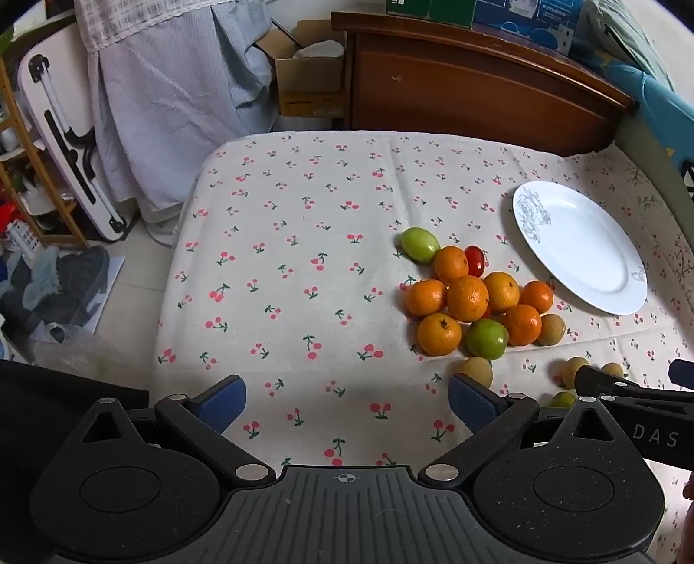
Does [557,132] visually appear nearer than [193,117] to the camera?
Yes

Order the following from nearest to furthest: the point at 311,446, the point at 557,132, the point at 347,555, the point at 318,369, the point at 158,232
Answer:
the point at 347,555 < the point at 311,446 < the point at 318,369 < the point at 557,132 < the point at 158,232

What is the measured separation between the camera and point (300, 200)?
316mm

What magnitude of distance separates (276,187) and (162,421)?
292 millimetres

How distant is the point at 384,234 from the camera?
293mm

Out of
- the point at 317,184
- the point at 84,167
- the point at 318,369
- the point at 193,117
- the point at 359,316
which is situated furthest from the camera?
the point at 84,167

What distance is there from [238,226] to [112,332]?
0.524m

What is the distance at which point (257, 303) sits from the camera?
0.814 feet

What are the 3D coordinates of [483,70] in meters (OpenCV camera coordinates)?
(0.191, -0.324, 0.346)

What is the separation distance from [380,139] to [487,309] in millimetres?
269

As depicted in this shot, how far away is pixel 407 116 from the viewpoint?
1.419 ft

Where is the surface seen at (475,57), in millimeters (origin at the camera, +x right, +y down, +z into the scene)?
(176, -335, 329)

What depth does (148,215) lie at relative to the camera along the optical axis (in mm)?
657

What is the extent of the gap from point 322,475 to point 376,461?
14.5 centimetres

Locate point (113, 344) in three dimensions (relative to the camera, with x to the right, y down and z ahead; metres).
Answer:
(-0.504, 0.096, 0.559)

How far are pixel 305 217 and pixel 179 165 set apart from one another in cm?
41.0

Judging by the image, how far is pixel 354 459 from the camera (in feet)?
0.618

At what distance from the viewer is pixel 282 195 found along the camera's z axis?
0.319 m

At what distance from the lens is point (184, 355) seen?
0.218 metres

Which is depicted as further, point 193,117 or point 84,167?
point 84,167

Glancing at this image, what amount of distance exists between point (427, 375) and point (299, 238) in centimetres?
16.2

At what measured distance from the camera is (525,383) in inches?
8.60

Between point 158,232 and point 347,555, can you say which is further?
point 158,232
